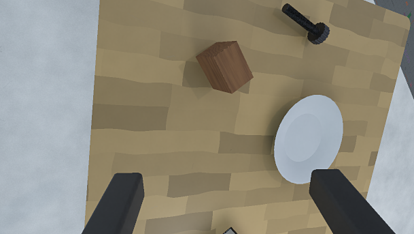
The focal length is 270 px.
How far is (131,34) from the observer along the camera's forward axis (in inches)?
11.43

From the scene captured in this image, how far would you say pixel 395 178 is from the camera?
0.585 m

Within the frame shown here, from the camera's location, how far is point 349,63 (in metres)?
0.449

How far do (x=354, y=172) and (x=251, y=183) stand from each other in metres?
0.241

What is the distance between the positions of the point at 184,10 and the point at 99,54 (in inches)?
4.18

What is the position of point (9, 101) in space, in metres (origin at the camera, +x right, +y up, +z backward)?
(-0.187, 0.014, -0.256)

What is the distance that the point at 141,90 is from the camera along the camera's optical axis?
1.010 ft

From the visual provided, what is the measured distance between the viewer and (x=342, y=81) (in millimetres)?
450

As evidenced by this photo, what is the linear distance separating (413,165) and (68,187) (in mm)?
685

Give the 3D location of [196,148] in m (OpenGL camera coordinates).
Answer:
(-0.014, -0.041, -0.355)

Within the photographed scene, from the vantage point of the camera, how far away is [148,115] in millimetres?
318

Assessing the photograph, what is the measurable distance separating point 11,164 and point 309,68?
395 millimetres

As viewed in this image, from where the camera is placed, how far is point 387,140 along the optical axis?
0.543 metres

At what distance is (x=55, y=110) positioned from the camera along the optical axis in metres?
0.274

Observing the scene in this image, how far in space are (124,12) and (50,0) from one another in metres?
0.067

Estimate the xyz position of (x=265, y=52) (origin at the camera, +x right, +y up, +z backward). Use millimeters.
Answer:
(79, 87, -371)

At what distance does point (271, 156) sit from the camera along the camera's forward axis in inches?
16.38

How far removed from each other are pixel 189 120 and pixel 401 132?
473mm
